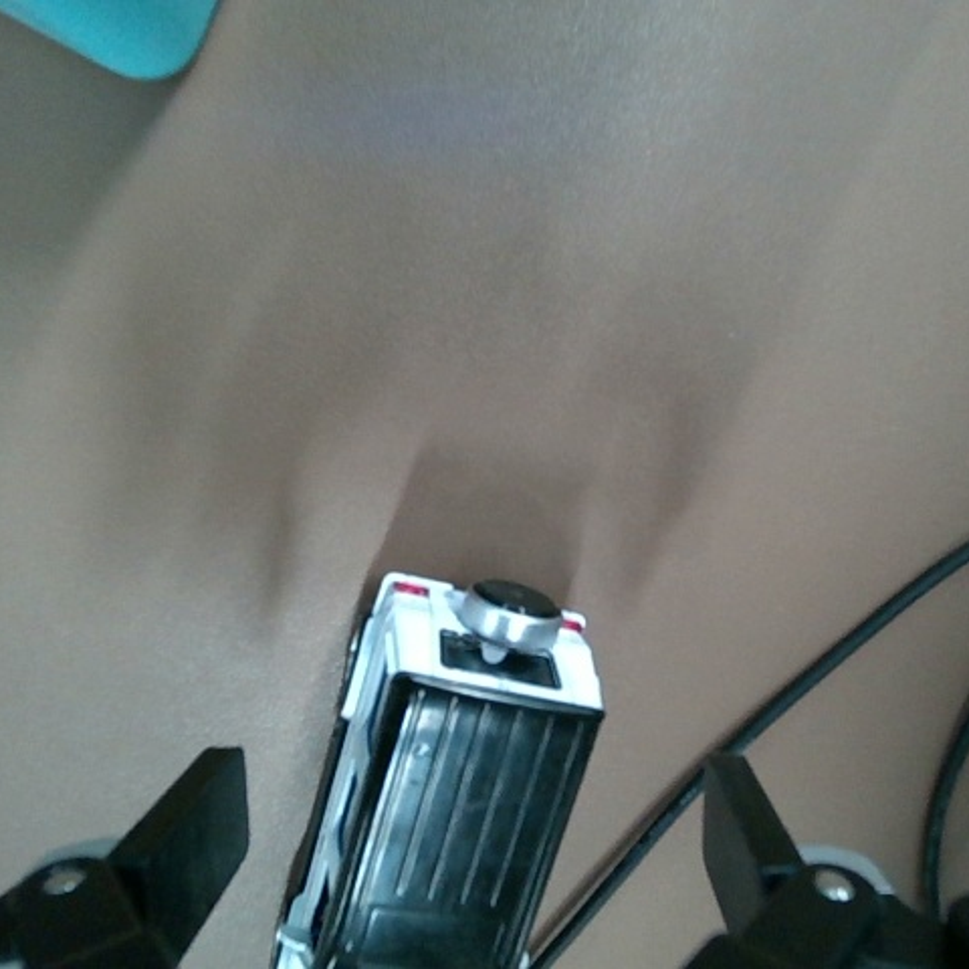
(1) To center the gripper on the bin seen at (108, 31), go left or right?
Solution: left
(2) Estimate the vertical offset, in the end effector's frame, from the end-effector axis to the bin seen at (108, 31). No need to be exact. Write numbers in words.
Solution: fourteen centimetres up
(3) Range to the jeep seen at (471, 768)? No need to be exact. Write numbers in words.
Solution: sixteen centimetres
